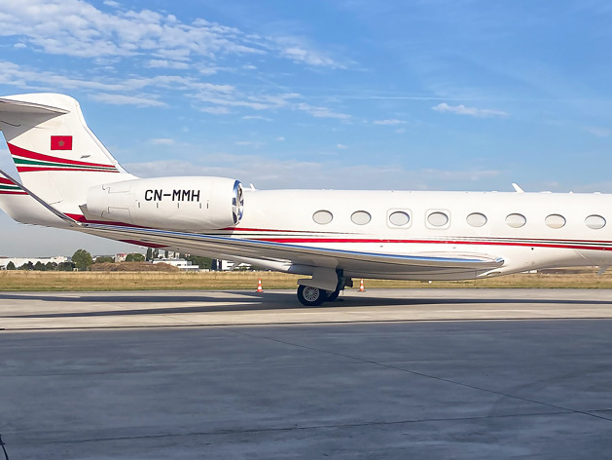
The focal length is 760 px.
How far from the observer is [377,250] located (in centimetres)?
2031

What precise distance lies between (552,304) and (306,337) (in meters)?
12.0

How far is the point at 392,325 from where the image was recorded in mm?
14794

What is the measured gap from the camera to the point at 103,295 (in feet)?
90.4

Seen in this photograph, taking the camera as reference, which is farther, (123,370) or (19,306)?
(19,306)

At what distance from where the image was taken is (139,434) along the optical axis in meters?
5.65

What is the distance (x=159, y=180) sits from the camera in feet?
64.0

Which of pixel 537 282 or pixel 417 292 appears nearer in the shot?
pixel 417 292

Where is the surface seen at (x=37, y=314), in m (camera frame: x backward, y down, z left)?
(-17.87, 1.98, 6.30)

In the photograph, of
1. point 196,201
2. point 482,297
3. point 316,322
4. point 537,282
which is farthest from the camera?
point 537,282

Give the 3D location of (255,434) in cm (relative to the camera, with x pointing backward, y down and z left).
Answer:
(-567, 153, 38)

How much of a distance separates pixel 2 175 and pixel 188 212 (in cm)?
518

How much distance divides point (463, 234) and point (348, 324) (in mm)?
6479

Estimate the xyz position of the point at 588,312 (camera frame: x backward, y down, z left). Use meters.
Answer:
(-18.79, 2.05, -7.04)

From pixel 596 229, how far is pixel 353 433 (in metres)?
16.6

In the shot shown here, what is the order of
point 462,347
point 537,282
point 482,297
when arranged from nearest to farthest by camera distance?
point 462,347
point 482,297
point 537,282

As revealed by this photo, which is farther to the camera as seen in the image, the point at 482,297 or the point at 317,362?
the point at 482,297

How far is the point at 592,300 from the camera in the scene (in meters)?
24.6

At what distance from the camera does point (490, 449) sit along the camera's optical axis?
5146 mm

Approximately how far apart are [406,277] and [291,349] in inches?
410

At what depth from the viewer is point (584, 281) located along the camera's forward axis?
49.4m

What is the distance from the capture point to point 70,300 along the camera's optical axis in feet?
79.4

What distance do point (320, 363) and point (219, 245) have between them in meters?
9.22
